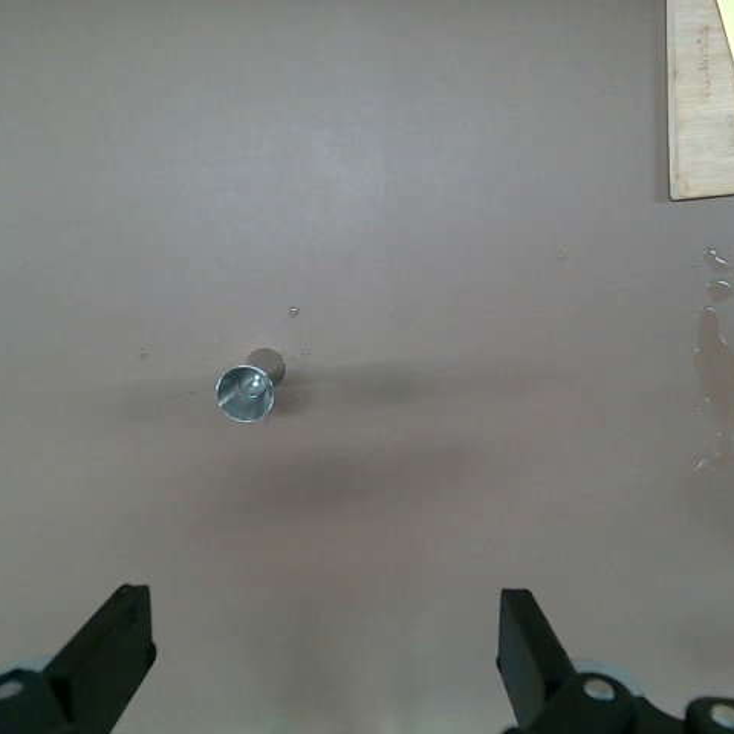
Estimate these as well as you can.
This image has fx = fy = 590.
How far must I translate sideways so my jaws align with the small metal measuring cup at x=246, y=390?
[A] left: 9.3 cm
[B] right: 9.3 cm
A
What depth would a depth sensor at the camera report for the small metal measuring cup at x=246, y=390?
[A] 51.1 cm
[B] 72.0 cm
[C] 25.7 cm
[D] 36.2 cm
A
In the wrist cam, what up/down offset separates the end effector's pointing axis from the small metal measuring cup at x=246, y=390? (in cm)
up: 1.7 cm
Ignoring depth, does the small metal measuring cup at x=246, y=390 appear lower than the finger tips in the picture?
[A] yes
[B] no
B
